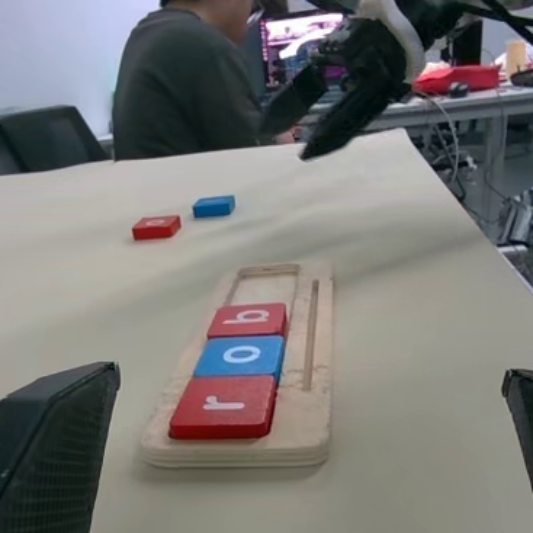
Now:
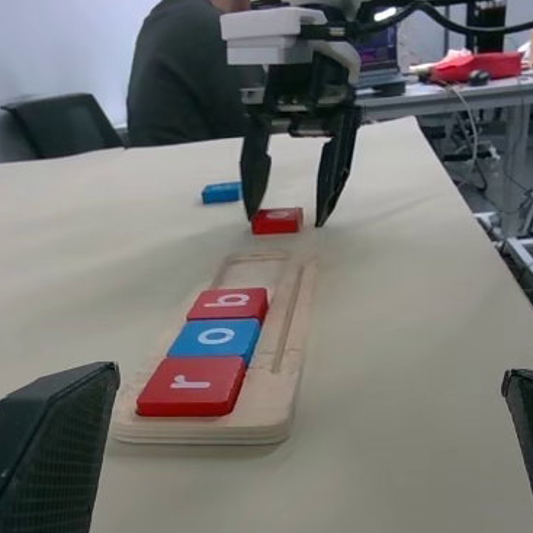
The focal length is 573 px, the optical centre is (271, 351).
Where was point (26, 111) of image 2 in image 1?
[10, 123]
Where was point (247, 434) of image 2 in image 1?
[287, 456]
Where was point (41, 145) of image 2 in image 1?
[25, 159]
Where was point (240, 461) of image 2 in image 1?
[282, 484]
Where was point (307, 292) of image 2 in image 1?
[326, 307]
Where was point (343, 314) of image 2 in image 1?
[364, 329]
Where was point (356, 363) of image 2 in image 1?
[385, 380]
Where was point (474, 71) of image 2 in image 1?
[453, 84]
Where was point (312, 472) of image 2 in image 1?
[359, 494]
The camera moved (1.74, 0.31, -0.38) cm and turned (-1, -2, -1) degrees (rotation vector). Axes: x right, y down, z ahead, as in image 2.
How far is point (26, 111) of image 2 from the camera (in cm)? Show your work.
Same point in image 1: (10, 123)
Lens distortion: too large to triangulate
Depth by eye ≈ 103.0 cm
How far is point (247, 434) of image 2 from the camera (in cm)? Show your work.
Same point in image 1: (287, 456)
Lens distortion: small
Corrected for the turn = (287, 456) rotated by (1, 2, 1) degrees = (305, 446)
Disparity in x = 305 − 247 = 58 px
Pixels from centre = 305 − 271 = 34 px
Depth = (focal length × move right − pixels from centre × move ahead) ÷ disparity = (573 × 1.74 − 34 × (-0.38)) ÷ 58 = (997.02 − (-12.92)) ÷ 58 = 1009.94 ÷ 58 = 17.4 cm
